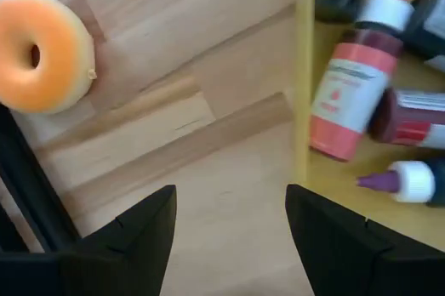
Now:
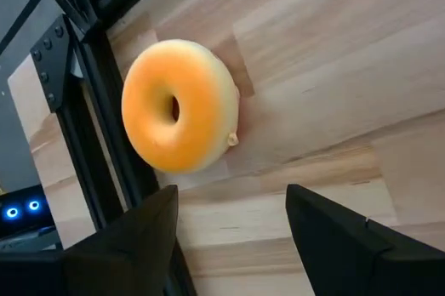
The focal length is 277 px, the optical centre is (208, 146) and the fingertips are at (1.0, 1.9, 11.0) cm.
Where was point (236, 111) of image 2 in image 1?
[92, 52]
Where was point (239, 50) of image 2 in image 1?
[89, 5]
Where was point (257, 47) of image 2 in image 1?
[103, 2]
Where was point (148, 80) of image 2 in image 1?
[3, 26]
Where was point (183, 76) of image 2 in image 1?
[39, 21]
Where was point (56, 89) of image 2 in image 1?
out of view
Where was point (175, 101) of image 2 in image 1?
[34, 47]
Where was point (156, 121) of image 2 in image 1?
[14, 66]
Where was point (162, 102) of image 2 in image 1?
[20, 49]
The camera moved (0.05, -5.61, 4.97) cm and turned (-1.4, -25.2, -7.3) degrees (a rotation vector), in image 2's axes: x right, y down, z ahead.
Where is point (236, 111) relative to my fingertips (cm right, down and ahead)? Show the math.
Same point in image 1: (92, 52)
Lens distortion: small
With the camera's turn undone = (92, 52) rotated by (1.4, 25.2, 7.3) degrees = (232, 45)
Shift in y = 45 - 111 = -66 px
Pixels from centre = 45 - 146 = -101 px
Depth = (focal length · move down - pixels from centre · move ahead) / shift = (277 · (-5.61) - (-101) · 4.97) / (-66) = (-1553.97 - (-501.97)) / (-66) = -1052 / (-66) = 15.9 cm
Right of the camera = (x - centre x) · depth / focal length = (236 - 208) · 15.9 / 277 = 1.6 cm
Down from the camera = (y - centre y) · depth / focal length = (111 - 146) · 15.9 / 277 = -2.0 cm
Offset = (right, down, depth) - fingertips = (1.6, -2.0, 15.9) - (1.0, 1.9, 11.0) = (0.6, -3.9, 4.9) cm
If I closed now, would that point be between the fingertips? no
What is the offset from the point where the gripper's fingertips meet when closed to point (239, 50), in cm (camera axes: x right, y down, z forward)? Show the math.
Same point in image 1: (89, 5)
Lens distortion: small
With the camera's turn undone = (89, 5) rotated by (1.4, 25.2, 7.3) degrees = (234, 1)
Shift in y = 1 - 50 = -49 px
Pixels from centre = 1 - 146 = -145 px
Depth = (focal length · move down - pixels from centre · move ahead) / shift = (277 · (-5.61) - (-145) · 4.97) / (-49) = (-1553.97 - (-720.65)) / (-49) = -833.32 / (-49) = 17.0 cm
Right of the camera = (x - centre x) · depth / focal length = (239 - 208) · 17.0 / 277 = 1.9 cm
Down from the camera = (y - centre y) · depth / focal length = (50 - 146) · 17.0 / 277 = -5.9 cm
Offset = (right, down, depth) - fingertips = (1.9, -5.9, 17.0) - (1.0, 1.9, 11.0) = (0.9, -7.8, 6.0) cm
If I closed now, would that point be between the fingertips? no
